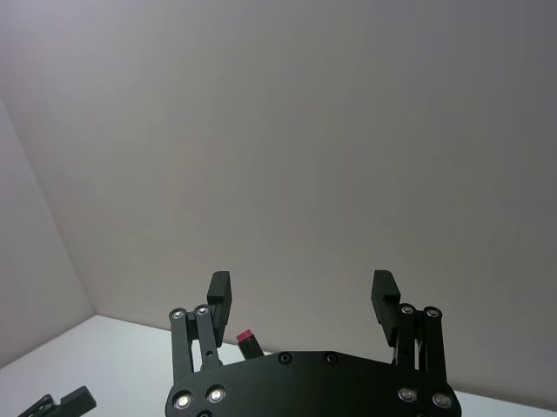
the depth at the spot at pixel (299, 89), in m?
Approximately 0.325 meters.

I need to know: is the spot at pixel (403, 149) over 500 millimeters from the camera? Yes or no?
No

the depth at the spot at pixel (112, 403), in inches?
About 18.7 inches.

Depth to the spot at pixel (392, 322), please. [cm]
Maybe 14.8 centimeters.

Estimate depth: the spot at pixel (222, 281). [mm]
Depth: 164 millimeters.

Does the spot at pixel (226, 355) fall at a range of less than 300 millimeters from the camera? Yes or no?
No

